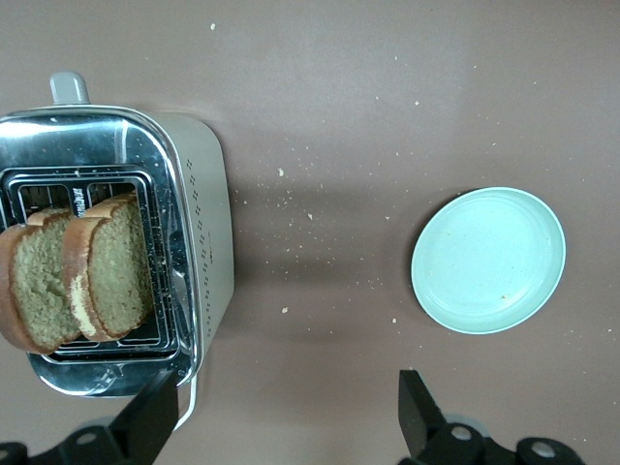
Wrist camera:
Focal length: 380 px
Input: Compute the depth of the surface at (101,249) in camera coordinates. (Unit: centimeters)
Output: 26.4cm from the camera.
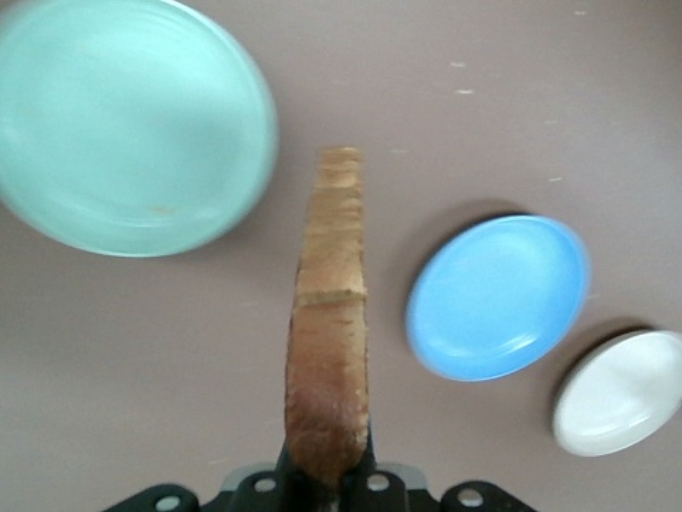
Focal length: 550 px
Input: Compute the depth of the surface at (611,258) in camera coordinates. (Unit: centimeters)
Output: 58.8cm from the camera.
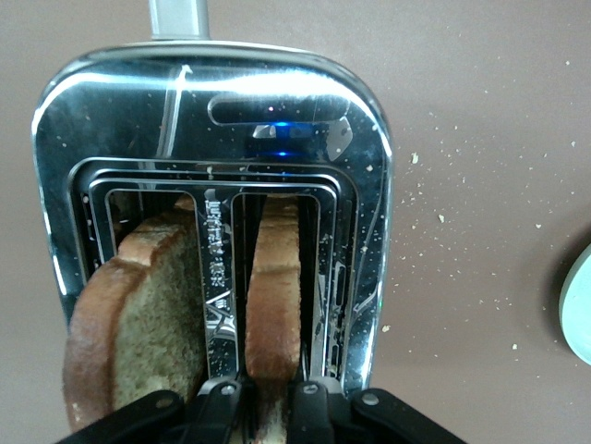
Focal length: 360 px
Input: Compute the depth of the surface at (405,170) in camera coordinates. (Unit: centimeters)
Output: 32.8cm from the camera.
